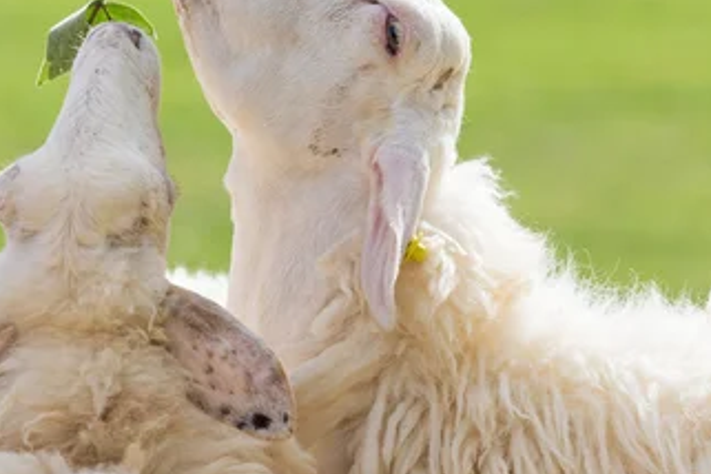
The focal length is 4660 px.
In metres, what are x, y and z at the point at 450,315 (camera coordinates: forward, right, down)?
(7.85, 0.16, 0.13)

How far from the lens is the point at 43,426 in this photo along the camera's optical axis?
22.7ft

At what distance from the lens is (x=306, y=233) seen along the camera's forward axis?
26.2 ft

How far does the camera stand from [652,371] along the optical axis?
7.82 metres

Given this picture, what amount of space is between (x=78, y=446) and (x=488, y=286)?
3.98 feet

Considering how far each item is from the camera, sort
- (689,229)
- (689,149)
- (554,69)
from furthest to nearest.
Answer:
(554,69) > (689,149) > (689,229)

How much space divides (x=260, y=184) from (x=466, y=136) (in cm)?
1788

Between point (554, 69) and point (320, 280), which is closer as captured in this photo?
point (320, 280)

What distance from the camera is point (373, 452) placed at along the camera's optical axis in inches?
300

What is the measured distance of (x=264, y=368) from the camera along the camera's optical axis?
6886 mm

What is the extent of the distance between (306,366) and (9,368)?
36.3 inches

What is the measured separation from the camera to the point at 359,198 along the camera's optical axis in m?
7.96

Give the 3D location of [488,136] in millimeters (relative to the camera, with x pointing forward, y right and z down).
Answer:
(26870, 766, -581)

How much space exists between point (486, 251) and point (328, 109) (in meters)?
0.37

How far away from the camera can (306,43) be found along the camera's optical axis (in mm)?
7983

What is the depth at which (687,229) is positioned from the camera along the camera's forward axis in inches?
854

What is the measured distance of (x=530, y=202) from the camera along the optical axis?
74.6 feet

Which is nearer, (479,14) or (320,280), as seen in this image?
(320,280)

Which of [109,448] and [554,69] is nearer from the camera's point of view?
[109,448]

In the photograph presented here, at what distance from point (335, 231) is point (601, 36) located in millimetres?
29627

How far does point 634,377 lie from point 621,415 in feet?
0.42

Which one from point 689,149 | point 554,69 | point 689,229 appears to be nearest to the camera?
point 689,229

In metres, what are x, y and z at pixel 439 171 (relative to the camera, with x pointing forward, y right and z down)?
(8.01, 0.14, -0.11)
